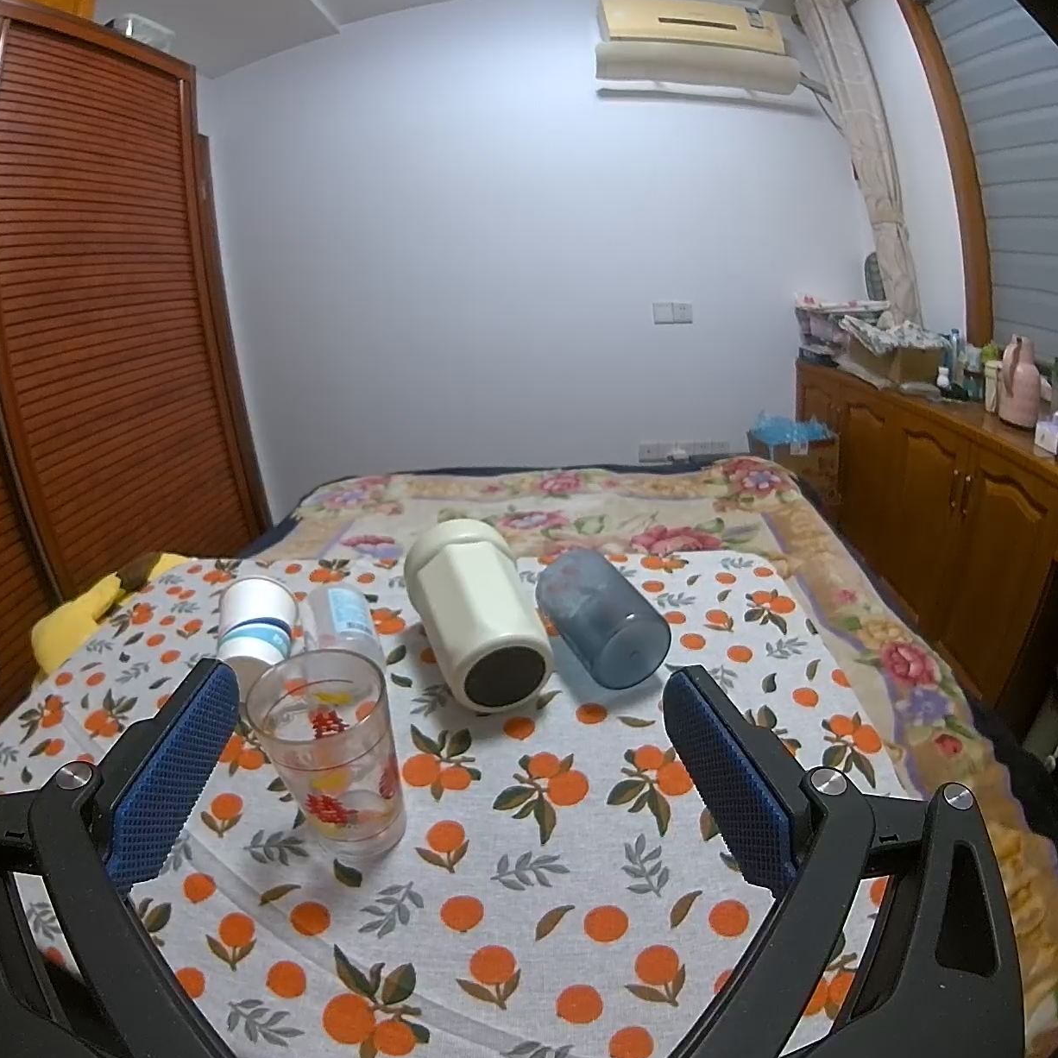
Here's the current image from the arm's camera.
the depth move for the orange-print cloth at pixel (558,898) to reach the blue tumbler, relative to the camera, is farther
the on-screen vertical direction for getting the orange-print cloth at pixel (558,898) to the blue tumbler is up
